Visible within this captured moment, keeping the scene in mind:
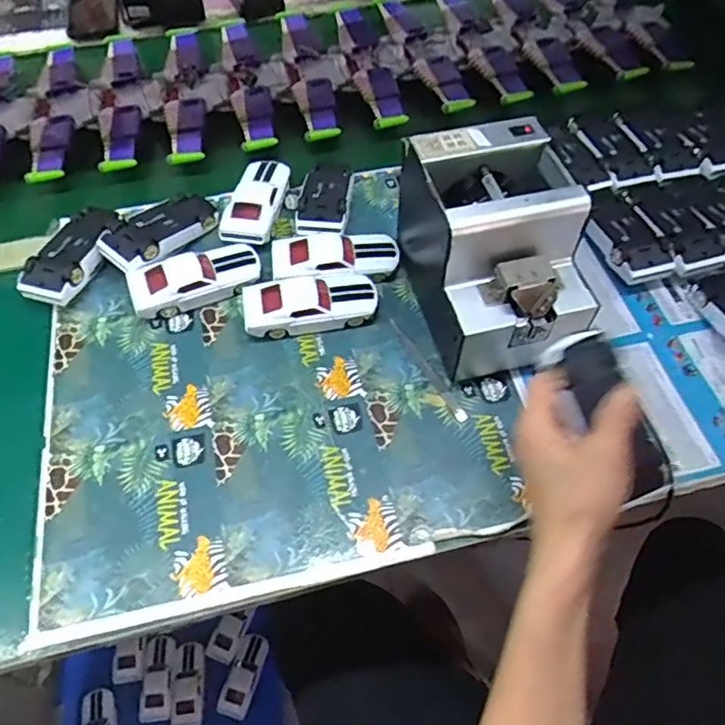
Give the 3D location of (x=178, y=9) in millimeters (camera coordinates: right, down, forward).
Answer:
(-285, -547, 900)

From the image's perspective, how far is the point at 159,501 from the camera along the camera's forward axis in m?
0.485

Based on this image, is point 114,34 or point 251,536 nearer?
point 251,536

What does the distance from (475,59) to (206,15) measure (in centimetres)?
45.3

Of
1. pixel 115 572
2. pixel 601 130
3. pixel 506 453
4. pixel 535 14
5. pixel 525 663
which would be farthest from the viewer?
pixel 535 14

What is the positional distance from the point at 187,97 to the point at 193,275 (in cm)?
33.5

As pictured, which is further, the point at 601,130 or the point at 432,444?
the point at 601,130

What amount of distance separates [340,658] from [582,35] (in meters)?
0.863

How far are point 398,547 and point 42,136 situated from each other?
0.641 meters

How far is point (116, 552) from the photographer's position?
462 millimetres

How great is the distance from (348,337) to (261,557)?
222 millimetres

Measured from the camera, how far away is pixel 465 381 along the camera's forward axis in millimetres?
549

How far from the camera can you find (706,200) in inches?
23.82

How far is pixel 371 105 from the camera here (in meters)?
0.751

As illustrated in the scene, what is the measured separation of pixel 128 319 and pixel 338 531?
30.4cm

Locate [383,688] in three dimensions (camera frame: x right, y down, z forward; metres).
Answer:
(0.021, 0.330, 0.586)

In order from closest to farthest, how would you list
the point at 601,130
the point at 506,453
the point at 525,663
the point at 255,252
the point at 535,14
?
the point at 525,663
the point at 506,453
the point at 255,252
the point at 601,130
the point at 535,14

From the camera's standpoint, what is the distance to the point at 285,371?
1.821ft

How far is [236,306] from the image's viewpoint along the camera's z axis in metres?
0.597

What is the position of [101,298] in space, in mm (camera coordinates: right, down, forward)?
(-271, -66, 601)

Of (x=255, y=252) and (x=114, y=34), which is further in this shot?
(x=114, y=34)

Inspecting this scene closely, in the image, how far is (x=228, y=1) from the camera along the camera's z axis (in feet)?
3.076

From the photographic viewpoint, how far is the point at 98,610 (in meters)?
0.439
